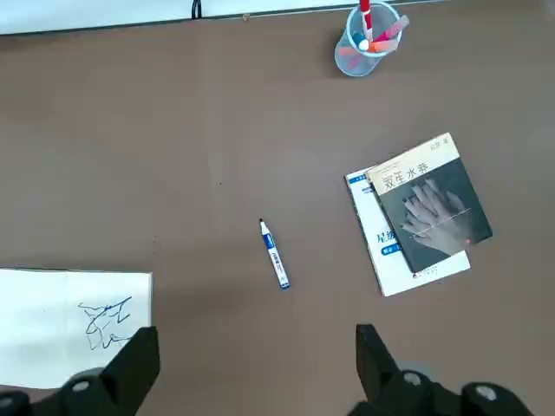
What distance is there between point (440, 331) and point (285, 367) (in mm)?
302

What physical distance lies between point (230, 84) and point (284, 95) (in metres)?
0.10

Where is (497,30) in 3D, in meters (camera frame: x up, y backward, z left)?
(0.339, -0.631, -0.414)

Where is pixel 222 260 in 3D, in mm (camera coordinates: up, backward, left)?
(-94, -622, 104)

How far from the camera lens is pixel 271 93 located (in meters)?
0.62

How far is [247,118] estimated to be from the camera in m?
0.62

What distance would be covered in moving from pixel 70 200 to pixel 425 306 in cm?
69.0

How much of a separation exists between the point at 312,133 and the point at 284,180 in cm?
10.3

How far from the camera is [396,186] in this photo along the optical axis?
0.61 m

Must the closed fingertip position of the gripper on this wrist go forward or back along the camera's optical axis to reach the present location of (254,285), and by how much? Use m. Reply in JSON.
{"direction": "forward", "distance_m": 0.469}

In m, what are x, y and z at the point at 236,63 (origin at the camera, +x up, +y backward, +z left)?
(0.270, -0.618, 0.078)

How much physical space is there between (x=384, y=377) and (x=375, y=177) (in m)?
0.54

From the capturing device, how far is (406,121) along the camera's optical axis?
0.63m

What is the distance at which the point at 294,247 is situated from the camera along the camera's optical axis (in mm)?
625

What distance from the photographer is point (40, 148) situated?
609 mm

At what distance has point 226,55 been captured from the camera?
2.024 ft

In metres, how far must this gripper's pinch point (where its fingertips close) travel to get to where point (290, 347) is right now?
0.52

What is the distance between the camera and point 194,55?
24.22 inches

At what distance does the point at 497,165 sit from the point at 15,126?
900 mm

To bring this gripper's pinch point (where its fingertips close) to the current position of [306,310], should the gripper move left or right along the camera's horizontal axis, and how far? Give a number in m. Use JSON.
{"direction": "right", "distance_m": 0.061}

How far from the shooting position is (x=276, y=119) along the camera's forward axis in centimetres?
62.1

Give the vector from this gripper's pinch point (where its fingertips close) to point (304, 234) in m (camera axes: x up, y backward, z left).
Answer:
(0.008, -0.470, -0.057)
